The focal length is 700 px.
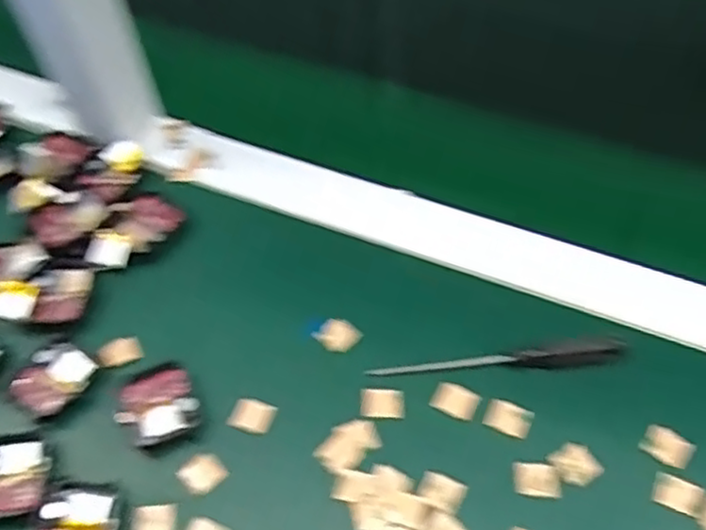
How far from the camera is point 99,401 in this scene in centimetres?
36.6

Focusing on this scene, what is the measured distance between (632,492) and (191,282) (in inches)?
10.28

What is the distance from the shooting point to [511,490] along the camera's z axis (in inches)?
13.43

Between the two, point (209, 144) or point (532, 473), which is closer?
point (532, 473)

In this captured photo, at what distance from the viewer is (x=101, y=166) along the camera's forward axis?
0.456 m

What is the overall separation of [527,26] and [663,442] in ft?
2.219

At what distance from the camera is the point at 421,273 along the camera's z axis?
0.420 m

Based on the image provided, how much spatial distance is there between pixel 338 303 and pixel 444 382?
77mm

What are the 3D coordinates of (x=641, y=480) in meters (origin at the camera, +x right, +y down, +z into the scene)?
(0.140, 0.105, 0.341)

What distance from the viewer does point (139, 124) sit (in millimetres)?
466

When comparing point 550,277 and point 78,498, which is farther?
point 550,277

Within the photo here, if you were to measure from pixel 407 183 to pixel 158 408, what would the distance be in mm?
664

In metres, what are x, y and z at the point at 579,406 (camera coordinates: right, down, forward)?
(0.117, 0.074, 0.363)

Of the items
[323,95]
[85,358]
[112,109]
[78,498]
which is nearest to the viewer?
[78,498]

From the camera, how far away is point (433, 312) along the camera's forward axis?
402mm

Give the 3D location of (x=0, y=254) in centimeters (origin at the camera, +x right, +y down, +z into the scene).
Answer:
(-21.3, -0.7, 42.0)

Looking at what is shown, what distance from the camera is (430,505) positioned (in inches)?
13.32

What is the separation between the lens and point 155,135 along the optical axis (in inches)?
18.67

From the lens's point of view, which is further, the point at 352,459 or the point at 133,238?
the point at 133,238

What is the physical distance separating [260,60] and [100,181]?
45.7 cm

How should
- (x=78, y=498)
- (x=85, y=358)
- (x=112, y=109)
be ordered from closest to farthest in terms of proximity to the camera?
(x=78, y=498), (x=85, y=358), (x=112, y=109)

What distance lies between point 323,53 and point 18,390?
622 mm

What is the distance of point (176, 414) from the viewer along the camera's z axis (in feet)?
1.189
